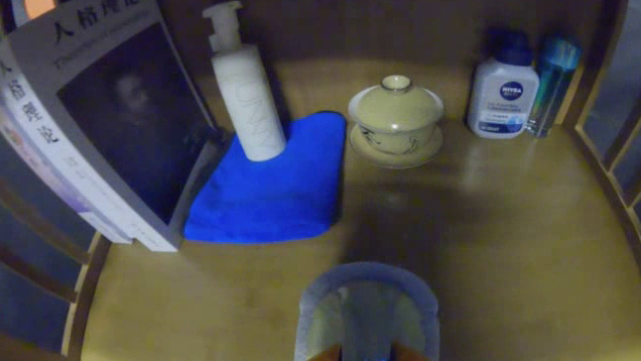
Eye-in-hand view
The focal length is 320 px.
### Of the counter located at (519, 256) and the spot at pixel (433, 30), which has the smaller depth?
The counter located at (519, 256).

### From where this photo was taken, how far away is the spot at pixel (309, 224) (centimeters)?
It's roughly 24.5 cm from the lens.

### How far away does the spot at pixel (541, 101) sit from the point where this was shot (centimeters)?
Roughly 26.1 cm.

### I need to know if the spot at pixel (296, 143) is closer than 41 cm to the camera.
Yes

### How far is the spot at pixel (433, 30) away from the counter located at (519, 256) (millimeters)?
Around 231 mm.

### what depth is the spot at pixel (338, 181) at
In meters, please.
It's about 0.277 m away.

